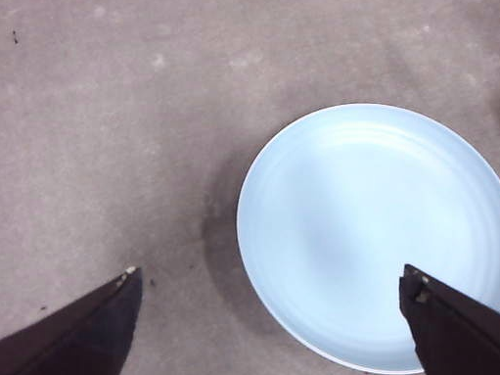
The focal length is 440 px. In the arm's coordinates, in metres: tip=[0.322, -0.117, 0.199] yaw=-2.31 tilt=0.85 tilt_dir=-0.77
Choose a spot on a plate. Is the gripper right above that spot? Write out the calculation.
Plate: pixel (360, 191)
Where the gripper would land: (262, 366)
Offset right in the picture ~ 0.077 m
Offset up in the picture ~ 0.129 m
Picture right, in the arm's axes = (cos(yaw), sin(yaw)) = (cos(-2.31), sin(-2.31)) = (-0.674, -0.739)
Picture up, in the arm's axes = (-sin(yaw), cos(yaw)) = (0.739, -0.674)
Move = offset right * picture right + offset up * picture up = 0.077 * (-0.674, -0.739) + 0.129 * (0.739, -0.674) = (0.043, -0.144) m
Target = tip + move = (0.322, -0.117) + (0.043, -0.144) = (0.365, -0.261) m
Length of the move = sqrt(0.043**2 + (-0.144)**2) = 0.150 m
Lined up (within 0.02 m)? 0.150 >= 0.02, so no
